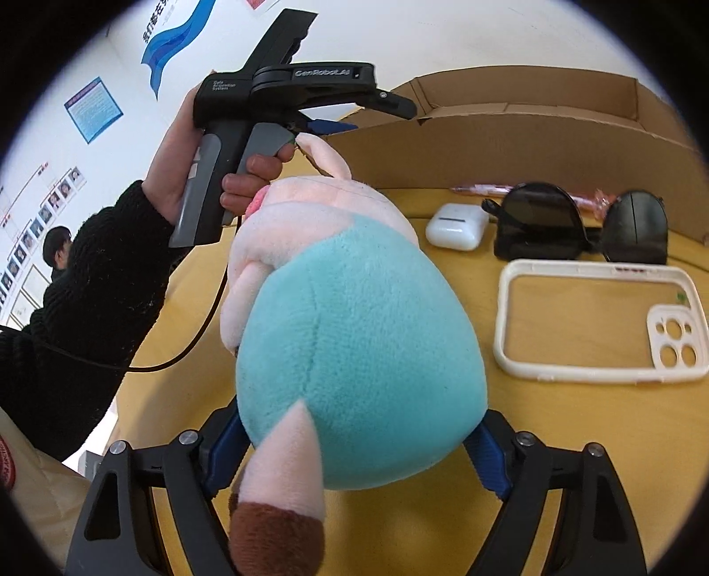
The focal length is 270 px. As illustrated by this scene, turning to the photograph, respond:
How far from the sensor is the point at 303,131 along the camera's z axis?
18.3 cm

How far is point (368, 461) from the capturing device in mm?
72

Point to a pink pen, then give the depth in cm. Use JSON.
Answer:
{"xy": [483, 191], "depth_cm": 22.1}

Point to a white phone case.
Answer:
(598, 319)

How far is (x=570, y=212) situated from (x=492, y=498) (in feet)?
0.553

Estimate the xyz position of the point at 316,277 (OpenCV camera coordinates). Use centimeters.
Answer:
(-1.1, -0.8, 7.2)

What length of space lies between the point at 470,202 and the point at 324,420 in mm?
244

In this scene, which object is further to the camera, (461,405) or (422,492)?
(422,492)

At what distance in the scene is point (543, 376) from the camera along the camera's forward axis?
0.121 m

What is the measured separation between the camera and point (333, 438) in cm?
6.8

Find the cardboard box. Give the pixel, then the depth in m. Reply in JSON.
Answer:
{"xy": [510, 138], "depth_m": 0.157}

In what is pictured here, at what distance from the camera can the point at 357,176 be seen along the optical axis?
0.309 meters

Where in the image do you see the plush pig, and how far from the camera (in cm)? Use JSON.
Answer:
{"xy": [355, 337], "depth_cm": 6.8}

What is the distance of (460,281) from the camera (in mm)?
194

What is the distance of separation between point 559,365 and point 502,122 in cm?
17.5

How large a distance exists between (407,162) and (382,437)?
26.3 centimetres

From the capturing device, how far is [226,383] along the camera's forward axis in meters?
0.232

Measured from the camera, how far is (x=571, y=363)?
119mm

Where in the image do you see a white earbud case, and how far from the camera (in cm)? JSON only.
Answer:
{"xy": [457, 226], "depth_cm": 18.9}

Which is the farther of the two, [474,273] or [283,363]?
[474,273]

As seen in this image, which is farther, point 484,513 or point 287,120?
point 287,120

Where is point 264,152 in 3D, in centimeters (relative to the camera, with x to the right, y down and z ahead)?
(-6.8, -11.3, 17.0)
